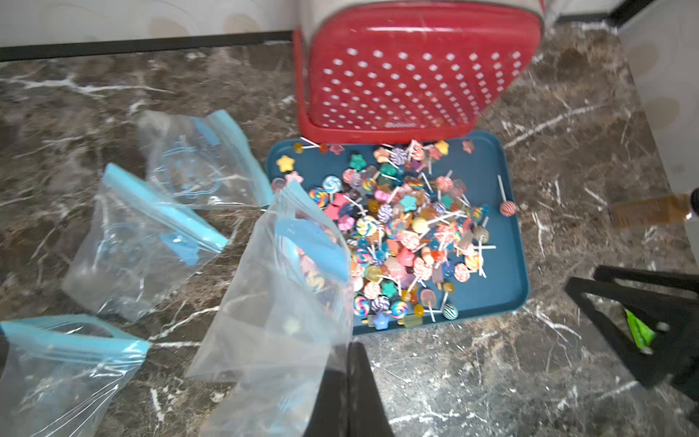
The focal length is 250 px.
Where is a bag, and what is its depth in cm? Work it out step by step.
Position in the image: (149, 243)
Edges: (101, 312), (169, 200)
Size in the image = √((169 - 101)² + (312 - 200)²) = 131 px
Actual size ≈ 16.5 cm
Depth = focal length · actual size / size in the image = 250 · 16.5 / 131 = 31.5 cm
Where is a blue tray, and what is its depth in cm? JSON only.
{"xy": [493, 295], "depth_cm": 37.2}
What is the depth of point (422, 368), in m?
0.35
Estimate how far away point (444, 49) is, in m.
0.23
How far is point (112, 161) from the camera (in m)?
0.34
